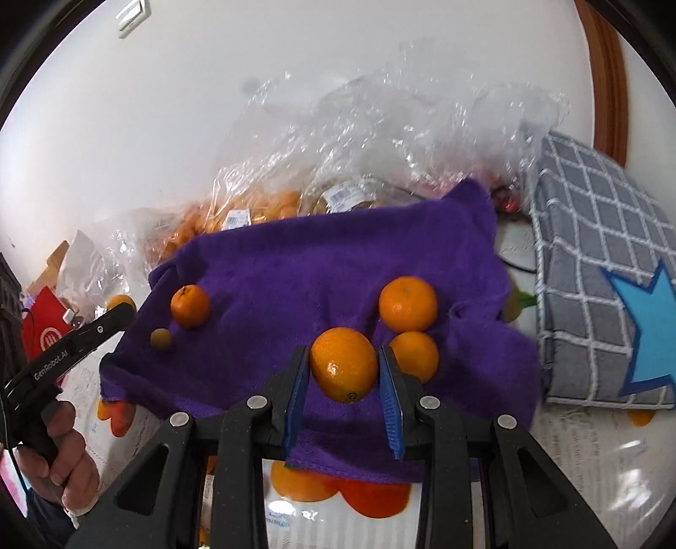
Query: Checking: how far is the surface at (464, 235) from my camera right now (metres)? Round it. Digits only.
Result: 0.20
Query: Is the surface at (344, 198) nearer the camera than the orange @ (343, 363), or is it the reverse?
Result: orange @ (343, 363)
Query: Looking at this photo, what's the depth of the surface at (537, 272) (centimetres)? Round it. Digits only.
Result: 16
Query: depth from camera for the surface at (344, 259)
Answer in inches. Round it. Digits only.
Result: 10
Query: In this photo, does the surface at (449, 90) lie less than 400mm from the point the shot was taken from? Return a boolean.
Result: True
